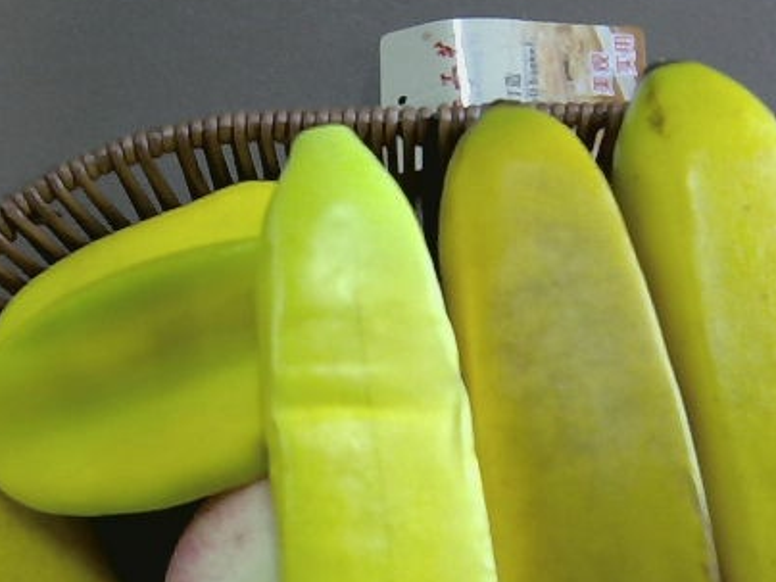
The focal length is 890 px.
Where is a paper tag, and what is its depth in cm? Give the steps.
Position in the image: (469, 62)
Edge pixels: (382, 64), (645, 56)
Span in pixels = sqrt((645 - 382)^2 + (64 - 56)^2) = 263 px
Actual span: about 7.2 cm
Distance from the camera = focal length * actual span / span in pixels = 890 * 7.2 / 263 = 24.4 cm
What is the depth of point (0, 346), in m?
0.188
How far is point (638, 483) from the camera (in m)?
0.140
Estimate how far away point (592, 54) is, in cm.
24.2
